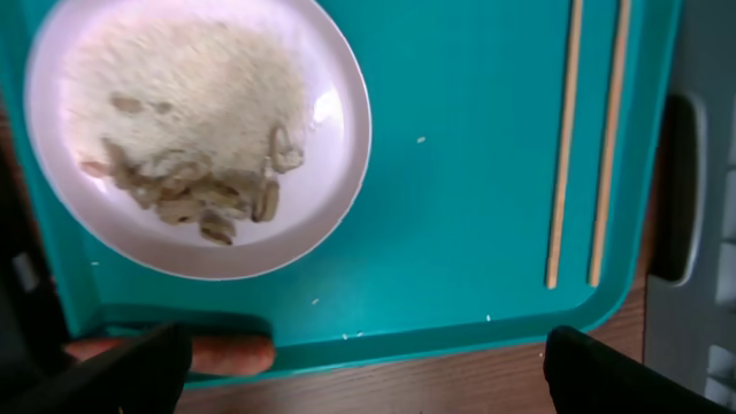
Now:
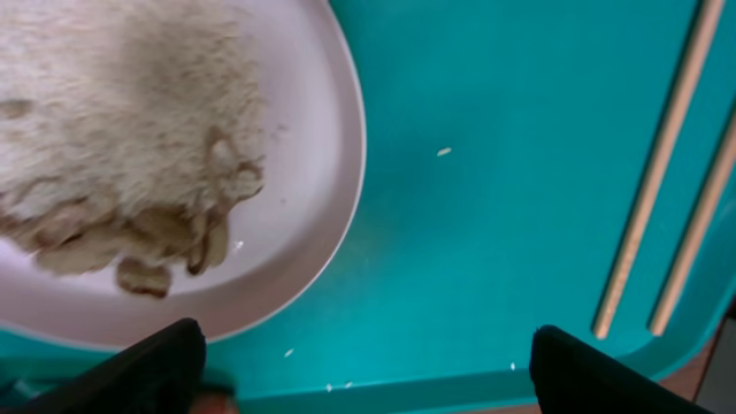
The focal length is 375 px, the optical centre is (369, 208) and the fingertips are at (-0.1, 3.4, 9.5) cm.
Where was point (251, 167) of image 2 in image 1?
[296, 149]
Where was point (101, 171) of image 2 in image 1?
[205, 147]
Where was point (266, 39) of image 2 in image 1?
[311, 68]
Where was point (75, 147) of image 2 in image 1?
[192, 132]
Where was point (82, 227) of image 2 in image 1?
[189, 184]
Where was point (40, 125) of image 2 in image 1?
[175, 118]
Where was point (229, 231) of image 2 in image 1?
[279, 193]
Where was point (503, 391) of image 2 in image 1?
[482, 338]
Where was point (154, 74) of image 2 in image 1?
[244, 88]
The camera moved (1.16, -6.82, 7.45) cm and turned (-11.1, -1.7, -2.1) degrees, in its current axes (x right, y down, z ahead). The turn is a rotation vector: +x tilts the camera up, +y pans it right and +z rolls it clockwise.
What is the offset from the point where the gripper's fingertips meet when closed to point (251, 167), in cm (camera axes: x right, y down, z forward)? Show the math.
Same point in image 1: (296, 149)
Lens distortion: small
Without the rotation = (296, 149) rotated by (11.1, 1.7, 2.1) degrees = (308, 69)
Shift in y = 69 - 167 = -98 px
Pixels from centre = 69 - 208 = -139 px
Depth = (focal length × move down - pixels from centre × move ahead) / shift = (375 × (-6.82) - (-139) × 7.45) / (-98) = (-2557.5 - (-1035.55)) / (-98) = -1521.95 / (-98) = 15.5 cm
Right of the camera = (x - centre x) × depth / focal length = (251 - 369) × 15.5 / 375 = -4.9 cm
Down from the camera = (y - centre y) × depth / focal length = (167 - 208) × 15.5 / 375 = -1.7 cm
Offset = (right, down, depth) - fingertips = (-4.9, -1.7, 15.5) - (-0.1, 3.4, 9.5) = (-4.8, -5.1, 6.0) cm
Between the fingers? no
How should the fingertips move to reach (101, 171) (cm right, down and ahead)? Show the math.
Same point in image 1: (205, 147)
Lens distortion: small
Without the rotation = (205, 147) rotated by (11.1, 1.7, 2.1) degrees = (214, 64)
Shift in x = 214 - 101 = 113 px
Pixels from centre = 214 - 369 = -155 px
Depth = (focal length × move right - pixels from centre × move ahead) / shift = (375 × 1.16 - (-155) × 7.45) / 113 = (435 - (-1154.75)) / 113 = 1589.75 / 113 = 14.1 cm
Right of the camera = (x - centre x) × depth / focal length = (101 - 369) × 14.1 / 375 = -10.1 cm
Down from the camera = (y - centre y) × depth / focal length = (171 - 208) × 14.1 / 375 = -1.4 cm
Offset = (right, down, depth) - fingertips = (-10.1, -1.4, 14.1) - (-0.1, 3.4, 9.5) = (-10.0, -4.8, 4.6) cm
Between the fingers? no
